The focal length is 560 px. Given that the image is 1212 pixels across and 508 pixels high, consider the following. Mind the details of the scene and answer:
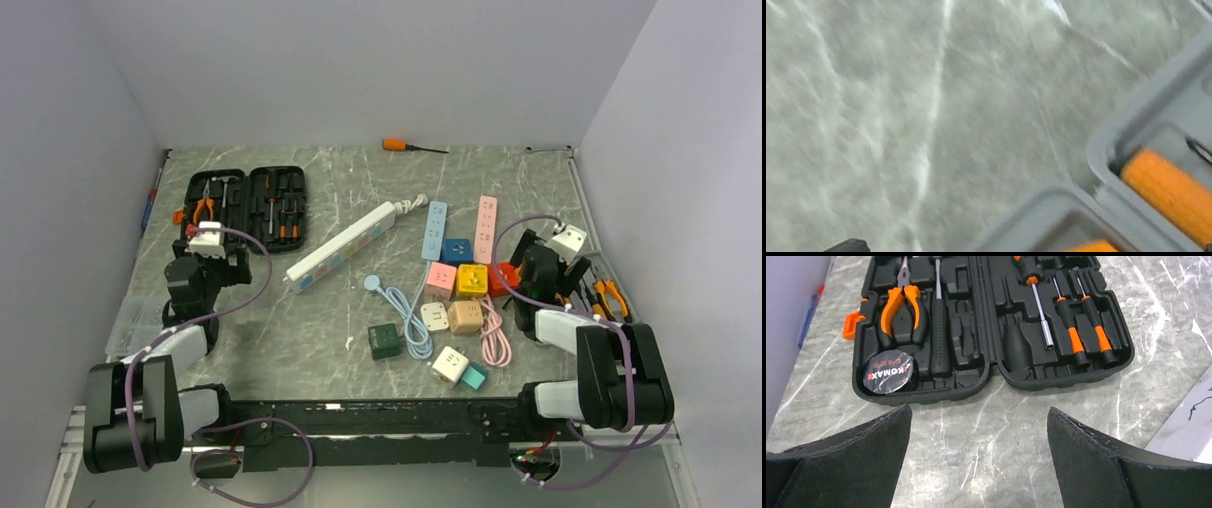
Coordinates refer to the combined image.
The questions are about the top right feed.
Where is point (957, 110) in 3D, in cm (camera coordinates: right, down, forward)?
(-1.3, -0.6, 25.9)

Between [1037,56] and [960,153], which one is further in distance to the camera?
[1037,56]

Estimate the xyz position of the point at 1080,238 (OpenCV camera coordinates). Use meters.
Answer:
(0.035, 0.043, 0.209)

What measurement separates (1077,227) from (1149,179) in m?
0.033

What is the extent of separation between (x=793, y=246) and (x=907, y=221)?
0.153 ft

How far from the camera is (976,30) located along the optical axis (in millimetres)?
280

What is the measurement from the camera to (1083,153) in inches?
9.56

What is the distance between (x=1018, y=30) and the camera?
278mm

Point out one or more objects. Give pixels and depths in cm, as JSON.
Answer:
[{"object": "grey case", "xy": [1145, 136], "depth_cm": 23.0}]

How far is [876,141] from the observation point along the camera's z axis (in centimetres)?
25.5

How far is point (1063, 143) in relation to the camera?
0.807 ft

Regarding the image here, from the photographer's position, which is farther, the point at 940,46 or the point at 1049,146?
the point at 940,46

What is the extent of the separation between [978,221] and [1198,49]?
0.120 meters

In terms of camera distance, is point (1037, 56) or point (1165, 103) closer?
point (1165, 103)

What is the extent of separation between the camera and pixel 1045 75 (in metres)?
0.264

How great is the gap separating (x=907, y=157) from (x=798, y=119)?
54mm

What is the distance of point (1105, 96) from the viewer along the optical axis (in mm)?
256

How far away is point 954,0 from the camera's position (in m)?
0.290
